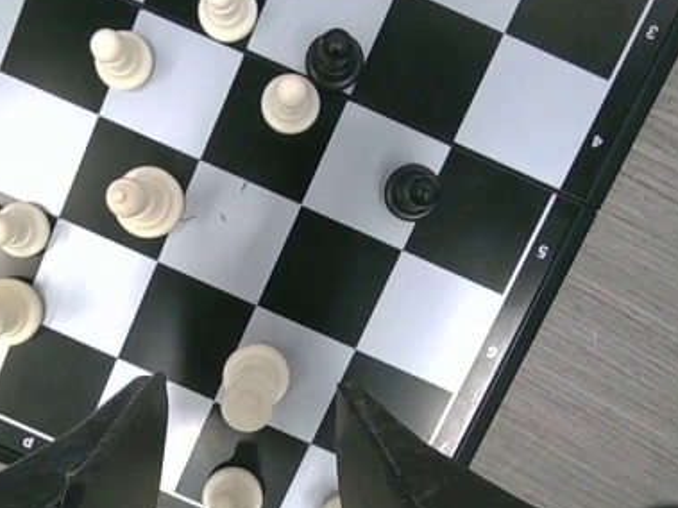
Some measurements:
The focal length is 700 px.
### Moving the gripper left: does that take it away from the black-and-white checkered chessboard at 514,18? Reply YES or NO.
YES

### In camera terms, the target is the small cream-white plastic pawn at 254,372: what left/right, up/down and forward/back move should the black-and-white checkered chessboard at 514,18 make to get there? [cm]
left: 7.0, down: 9.5, back: 0.0

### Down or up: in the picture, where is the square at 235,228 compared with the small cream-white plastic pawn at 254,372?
up

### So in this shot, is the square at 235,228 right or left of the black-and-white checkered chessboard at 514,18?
left

